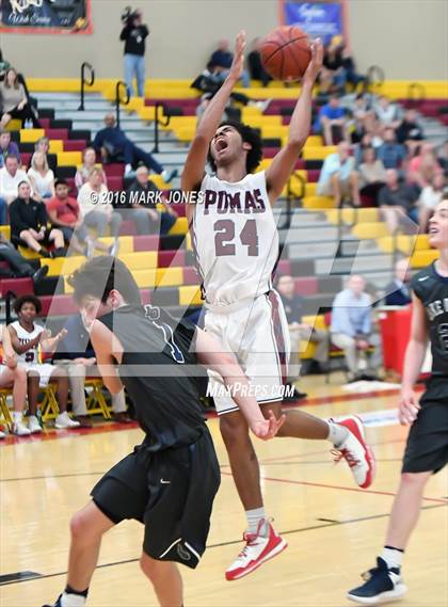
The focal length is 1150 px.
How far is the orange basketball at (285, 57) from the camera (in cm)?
621.5
